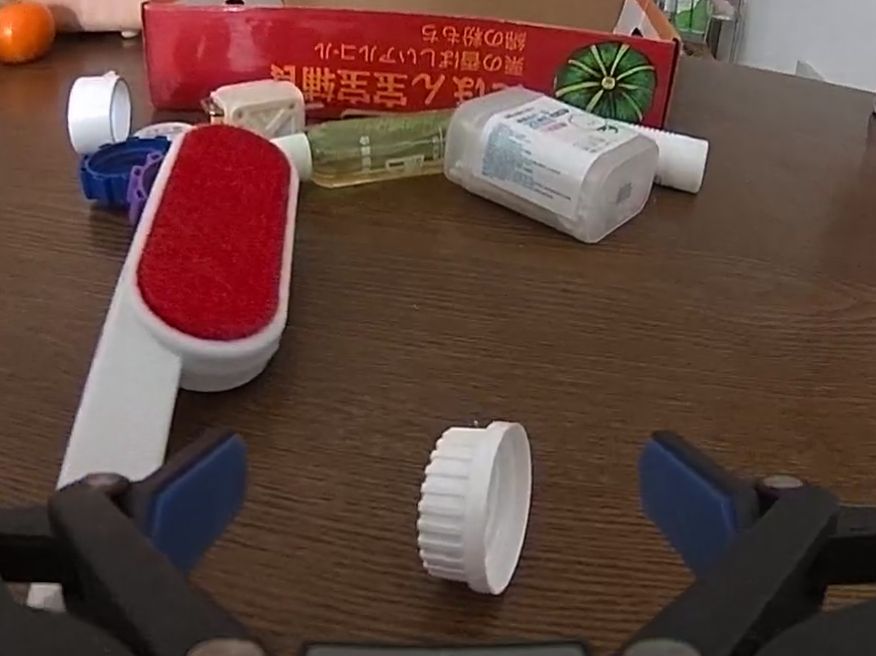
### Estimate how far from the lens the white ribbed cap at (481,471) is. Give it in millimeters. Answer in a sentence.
In this image, the depth of the white ribbed cap at (481,471) is roughly 158mm.

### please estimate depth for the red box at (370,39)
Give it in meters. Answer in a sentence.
The red box at (370,39) has a depth from the camera of 0.415m.

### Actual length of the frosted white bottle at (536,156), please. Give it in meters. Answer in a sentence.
The longest side of the frosted white bottle at (536,156) is approximately 0.100m.

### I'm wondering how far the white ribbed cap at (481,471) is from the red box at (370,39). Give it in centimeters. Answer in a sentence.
The vector from the red box at (370,39) to the white ribbed cap at (481,471) has a length of 31.5cm.

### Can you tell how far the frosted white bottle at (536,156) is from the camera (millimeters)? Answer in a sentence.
The z-distance from the camera to the frosted white bottle at (536,156) is 322mm.

